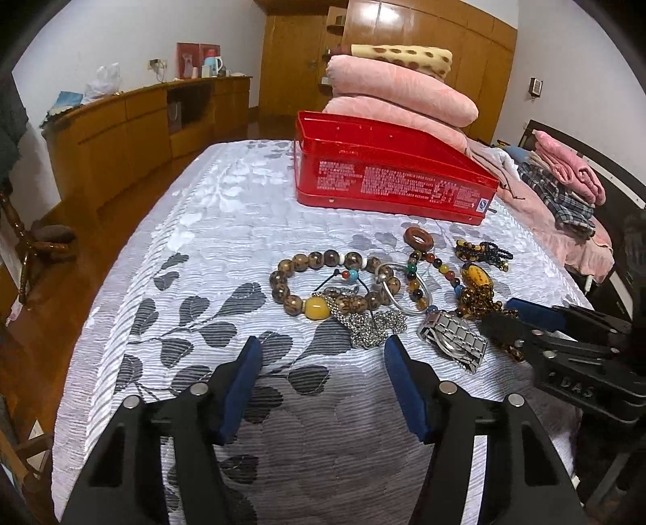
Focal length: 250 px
how far is the point at [526, 289] from the point at [152, 368] in real life
Measure in millimetres. Number only.
Answer: 322
how far is the point at [241, 139] from the point at [510, 422] in real life
Measure in millimetres. Number only.
Answer: 2424
how far is the point at [224, 217] from the point at [297, 374] in real life
Measure in millimetres. Number only.
Answer: 157
Which would the camera see as farther away: the point at [224, 217] or the point at [259, 180]?
Answer: point at [259, 180]
Which of these two is further from the camera: the point at [152, 368], the point at [241, 139]?
Answer: point at [241, 139]
Compare the point at [510, 422] with the point at [526, 289]: which one is closer to the camera?
Answer: point at [510, 422]
How far into the scene is the point at [297, 374], counting from the camera? Measure in millimetres. Number only.
Answer: 118
